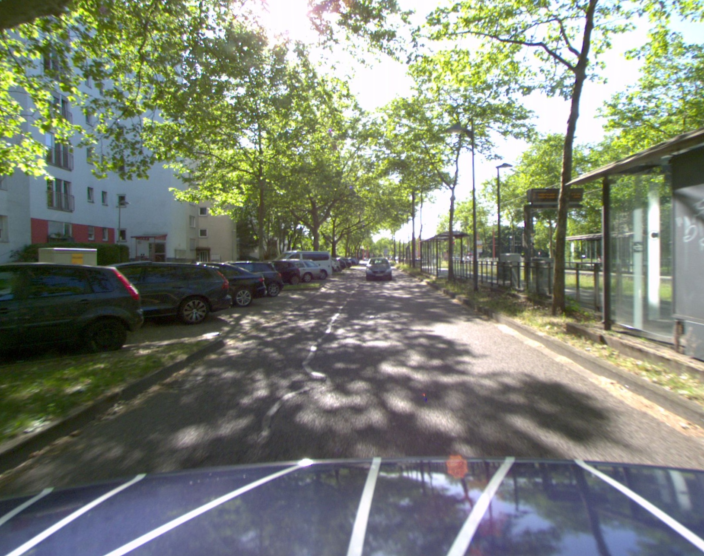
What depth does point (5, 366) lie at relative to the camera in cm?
651

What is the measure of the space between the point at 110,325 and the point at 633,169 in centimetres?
797

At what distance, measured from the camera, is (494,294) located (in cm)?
1354

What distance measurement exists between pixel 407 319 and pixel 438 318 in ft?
2.76

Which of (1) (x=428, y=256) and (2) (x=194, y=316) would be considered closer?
(2) (x=194, y=316)

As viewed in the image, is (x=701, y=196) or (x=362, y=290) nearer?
(x=701, y=196)

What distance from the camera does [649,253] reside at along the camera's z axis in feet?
17.9

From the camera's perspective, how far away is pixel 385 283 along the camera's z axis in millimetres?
24258

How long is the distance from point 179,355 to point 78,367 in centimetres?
133

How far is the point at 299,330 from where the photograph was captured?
9390mm

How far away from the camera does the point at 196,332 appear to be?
9310 mm

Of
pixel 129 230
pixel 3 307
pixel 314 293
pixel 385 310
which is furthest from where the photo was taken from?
pixel 129 230

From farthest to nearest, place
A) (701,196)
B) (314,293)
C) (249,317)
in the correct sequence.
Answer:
(314,293)
(249,317)
(701,196)

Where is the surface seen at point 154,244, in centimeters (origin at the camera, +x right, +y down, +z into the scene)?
(-1470, -256, 3054)

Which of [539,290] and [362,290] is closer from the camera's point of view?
[539,290]

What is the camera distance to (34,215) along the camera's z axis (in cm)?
2411

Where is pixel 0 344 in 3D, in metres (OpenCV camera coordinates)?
(-4.78, 0.89, 5.77)

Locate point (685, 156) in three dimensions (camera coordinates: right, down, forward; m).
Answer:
(3.47, -1.26, 3.80)

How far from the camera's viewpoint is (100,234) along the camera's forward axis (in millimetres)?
30528

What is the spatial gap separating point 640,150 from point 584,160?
24.6 ft

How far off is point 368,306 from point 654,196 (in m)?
9.28

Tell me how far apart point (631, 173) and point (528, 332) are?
11.6ft

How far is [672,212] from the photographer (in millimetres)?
4146
